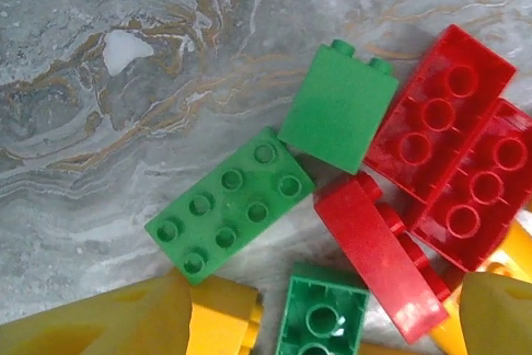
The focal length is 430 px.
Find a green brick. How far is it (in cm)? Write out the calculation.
Position in the image: (259, 182)
Edge pixels: (169, 256), (292, 156)
Apparent size = √((292 − 169)² + (256 − 156)²) = 159 px
Physical size ≈ 6.3 cm
Distance from the camera = focal length × physical size ÷ apparent size = 430 × 6.3 ÷ 159 = 17.0 cm
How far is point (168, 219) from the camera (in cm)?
16.8
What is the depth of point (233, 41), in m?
0.19
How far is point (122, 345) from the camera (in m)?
0.06
